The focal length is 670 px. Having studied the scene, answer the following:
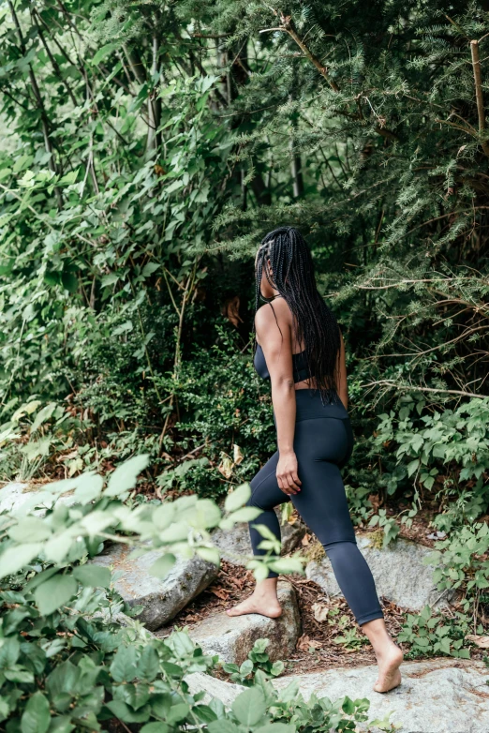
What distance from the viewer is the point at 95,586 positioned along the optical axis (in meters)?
1.23

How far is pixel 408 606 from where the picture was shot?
3.98 metres

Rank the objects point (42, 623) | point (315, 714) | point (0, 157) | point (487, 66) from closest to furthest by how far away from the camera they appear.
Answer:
point (42, 623) → point (315, 714) → point (487, 66) → point (0, 157)

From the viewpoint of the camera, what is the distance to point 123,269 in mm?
4910

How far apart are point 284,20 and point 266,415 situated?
2.36m

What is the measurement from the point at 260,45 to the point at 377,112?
4.80 feet

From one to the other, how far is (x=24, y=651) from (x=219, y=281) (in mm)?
4196

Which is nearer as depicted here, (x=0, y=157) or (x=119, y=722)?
(x=119, y=722)

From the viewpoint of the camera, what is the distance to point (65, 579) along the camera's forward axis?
1206mm

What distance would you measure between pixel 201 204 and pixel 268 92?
1031 mm

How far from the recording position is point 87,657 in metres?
1.39

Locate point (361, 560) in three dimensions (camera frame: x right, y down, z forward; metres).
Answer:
(0.52, 0.87, 2.99)

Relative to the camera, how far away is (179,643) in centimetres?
164

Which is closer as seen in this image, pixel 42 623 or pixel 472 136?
pixel 42 623

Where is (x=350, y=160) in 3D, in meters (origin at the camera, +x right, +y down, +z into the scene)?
(0.66, -1.28, 4.16)

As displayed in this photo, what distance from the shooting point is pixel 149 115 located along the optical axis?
5387 mm

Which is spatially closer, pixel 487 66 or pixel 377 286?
pixel 487 66

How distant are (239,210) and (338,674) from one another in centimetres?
286

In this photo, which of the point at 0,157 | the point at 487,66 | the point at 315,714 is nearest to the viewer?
the point at 315,714

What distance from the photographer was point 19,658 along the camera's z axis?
4.34 ft

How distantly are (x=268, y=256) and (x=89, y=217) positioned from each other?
1.79m

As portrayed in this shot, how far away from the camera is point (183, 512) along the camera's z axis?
1.13 metres

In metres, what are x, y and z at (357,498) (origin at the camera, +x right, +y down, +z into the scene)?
(0.75, 0.87, 4.41)
